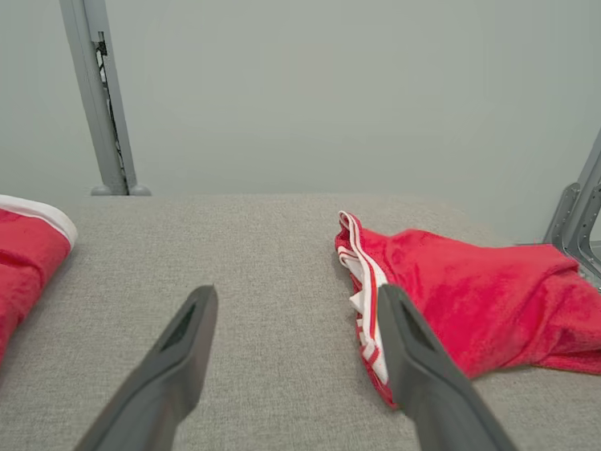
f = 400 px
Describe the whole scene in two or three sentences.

Two dark gripper fingers reach in from the bottom of the view over a grey, fabric-like surface. A crumpled red cloth item with white striped trim lies on the right, and part of another red item with a white edge shows at the left. Behind them is a plain pale wall, with grey metal frame parts at the upper left and right edge.

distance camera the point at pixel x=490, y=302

Measured from the camera, the point at pixel x=490, y=302 is 24.9 centimetres away.

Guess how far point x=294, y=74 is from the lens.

The photo places point x=294, y=74 at a depth of 67.8 centimetres.

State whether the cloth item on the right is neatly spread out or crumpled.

Crumpled

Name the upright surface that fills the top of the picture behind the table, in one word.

Wall

